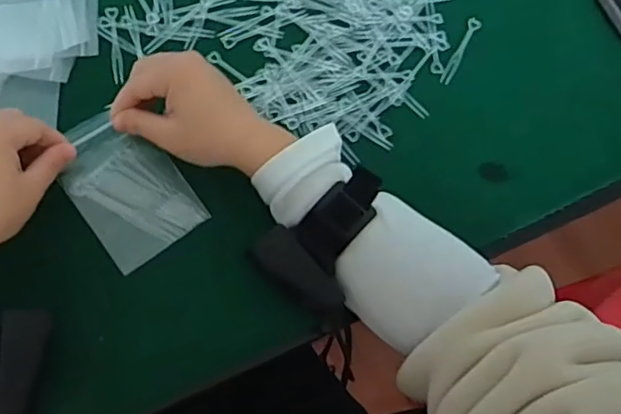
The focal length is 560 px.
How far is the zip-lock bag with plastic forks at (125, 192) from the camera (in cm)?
42.9
